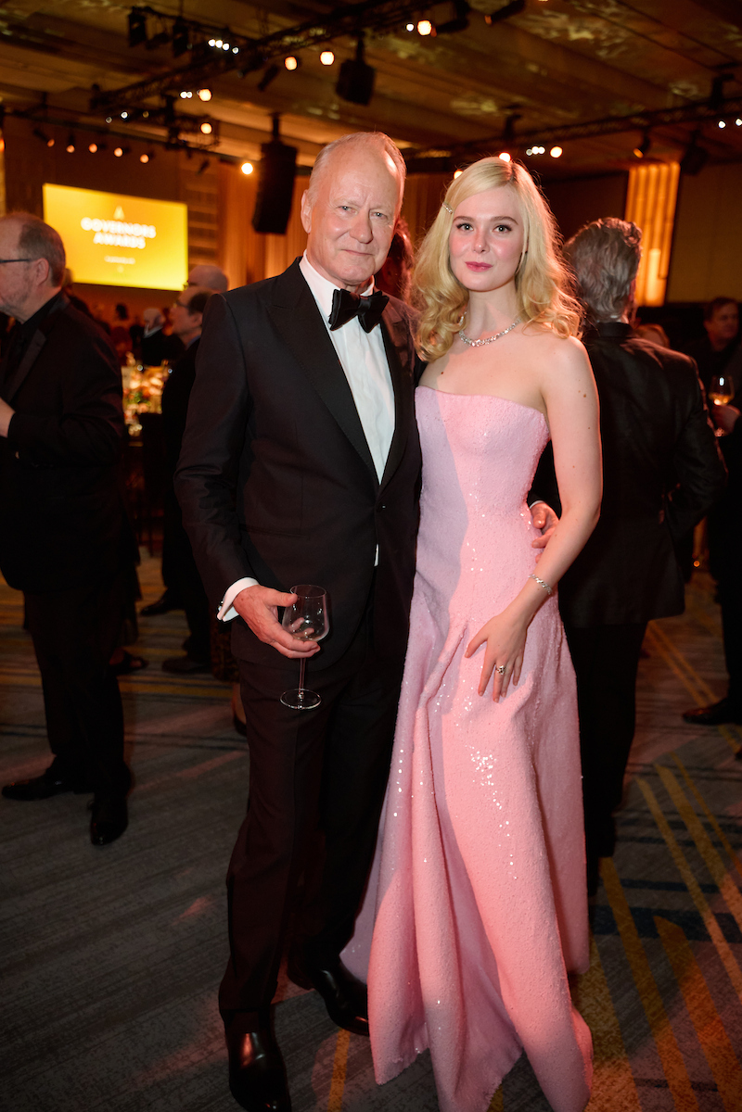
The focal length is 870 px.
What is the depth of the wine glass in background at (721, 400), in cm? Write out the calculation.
Opposite edges: (721, 374), (721, 437)
Physical size ≈ 22.1 cm
Size in the image = 437 − 374 = 63 px
Distance from the camera = focal length × physical size / size in the image = 870 × 22.1 / 63 = 305.2 cm
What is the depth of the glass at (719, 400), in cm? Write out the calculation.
Opposite edges: (720, 375), (720, 437)
Physical size ≈ 22.1 cm
Size in the image = 437 − 375 = 62 px
Distance from the camera = focal length × physical size / size in the image = 870 × 22.1 / 62 = 310.1 cm
